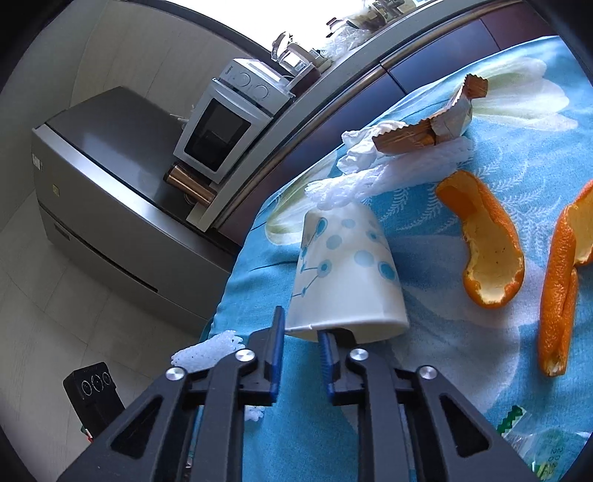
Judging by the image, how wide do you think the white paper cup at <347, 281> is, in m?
0.055 meters
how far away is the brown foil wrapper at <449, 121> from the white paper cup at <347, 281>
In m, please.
0.095 meters
